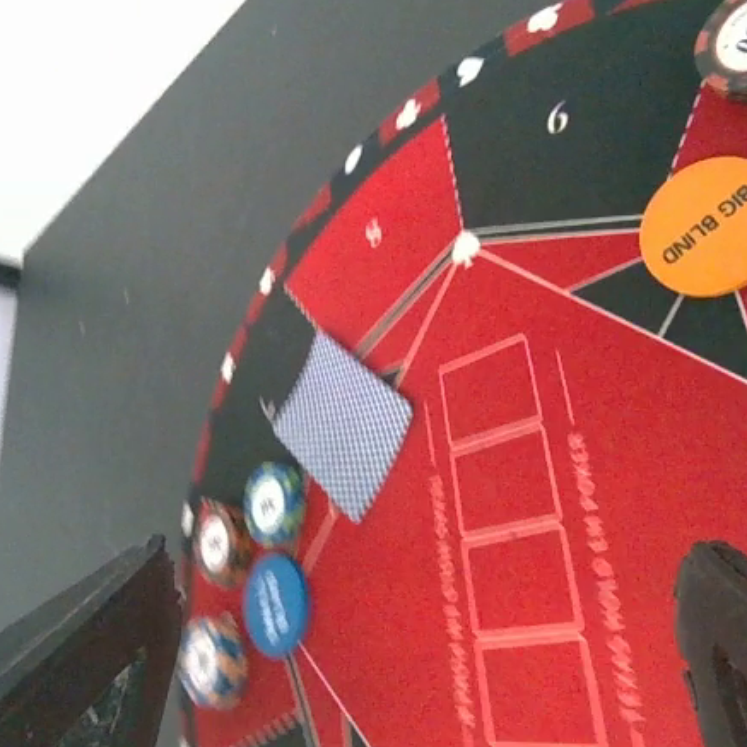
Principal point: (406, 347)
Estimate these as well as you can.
Using a camera-centered coordinate system with x forward, y right, z down, where is the playing card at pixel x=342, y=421, in m?
(0.330, -0.032, 0.036)

How would the fingertips need to move, in m along the camera axes x forward, y right, z down, to reach the orange disc? Give x, y, z.
(0.125, 0.099, -0.074)

